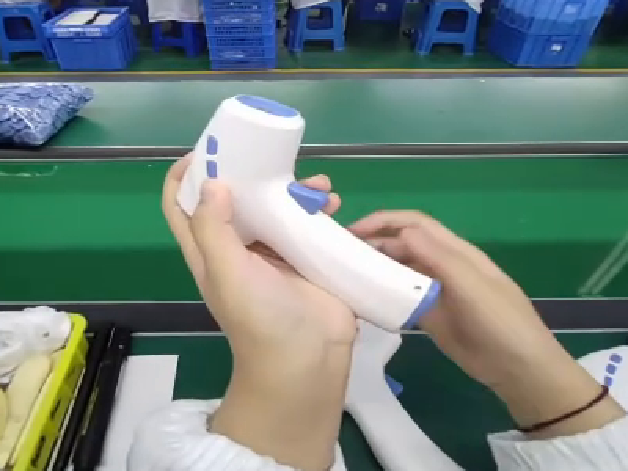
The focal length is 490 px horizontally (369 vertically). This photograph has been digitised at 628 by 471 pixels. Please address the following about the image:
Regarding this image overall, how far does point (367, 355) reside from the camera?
41.8cm

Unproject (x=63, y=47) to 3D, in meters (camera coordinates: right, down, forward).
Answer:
(-1.794, -1.752, 3.026)

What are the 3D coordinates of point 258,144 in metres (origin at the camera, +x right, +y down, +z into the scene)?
(-0.024, -0.052, 0.206)

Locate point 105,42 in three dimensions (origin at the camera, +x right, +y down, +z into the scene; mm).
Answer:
(-1396, -1688, 2857)

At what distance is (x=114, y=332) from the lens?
0.437 meters

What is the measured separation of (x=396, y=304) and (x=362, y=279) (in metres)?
0.020

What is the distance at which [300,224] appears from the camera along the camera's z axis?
22.5cm

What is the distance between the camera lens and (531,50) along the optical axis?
3.382 meters

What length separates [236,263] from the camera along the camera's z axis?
0.686ft

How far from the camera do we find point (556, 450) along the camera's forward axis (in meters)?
0.278

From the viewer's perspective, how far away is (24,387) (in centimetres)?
35.6

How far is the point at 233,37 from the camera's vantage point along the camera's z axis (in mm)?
2827

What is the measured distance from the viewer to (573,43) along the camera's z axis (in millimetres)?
3298
